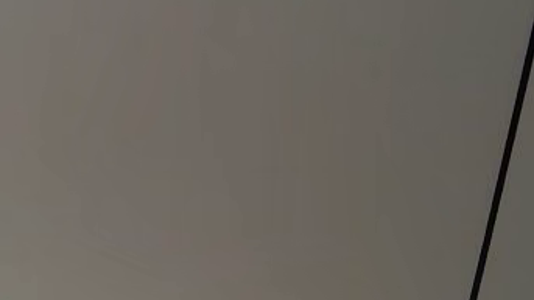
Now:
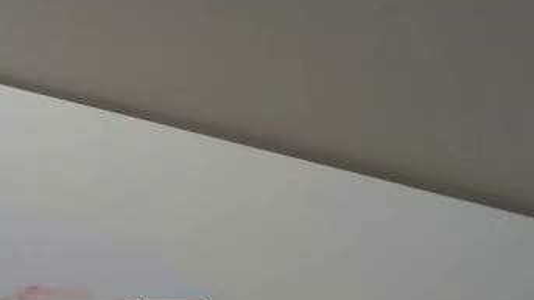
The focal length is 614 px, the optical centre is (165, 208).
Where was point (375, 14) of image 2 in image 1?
[250, 266]
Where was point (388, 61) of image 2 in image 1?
[262, 298]
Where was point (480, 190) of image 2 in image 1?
out of view
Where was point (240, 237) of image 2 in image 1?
out of view
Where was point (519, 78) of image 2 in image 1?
out of view
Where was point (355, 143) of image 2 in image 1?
out of view
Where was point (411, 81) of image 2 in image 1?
out of view
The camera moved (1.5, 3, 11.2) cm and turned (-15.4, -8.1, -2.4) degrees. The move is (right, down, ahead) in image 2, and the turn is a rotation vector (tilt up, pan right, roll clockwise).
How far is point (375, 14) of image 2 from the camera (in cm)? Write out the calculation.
In image 1: (250, 266)
Lens distortion: small
Without the rotation = (250, 266) rotated by (15.4, 8.1, 2.4) degrees = (344, 104)
Disparity in y = 104 - 14 = 90 px
Pixels from centre = 104 - 208 = -104 px
Depth = (focal length × move down - pixels from centre × move ahead) / disparity = (614 × 3 - (-104) × 11.2) / 90 = (1842 - (-1164.8)) / 90 = 3006.8 / 90 = 33.4 cm
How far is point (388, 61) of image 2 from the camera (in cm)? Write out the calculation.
In image 1: (262, 298)
Lens distortion: small
Without the rotation = (262, 298) rotated by (15.4, 8.1, 2.4) degrees = (353, 138)
Disparity in y = 138 - 61 = 77 px
Pixels from centre = 138 - 208 = -70 px
Depth = (focal length × move down - pixels from centre × move ahead) / disparity = (614 × 3 - (-70) × 11.2) / 77 = (1842 - (-784)) / 77 = 2626 / 77 = 34.1 cm
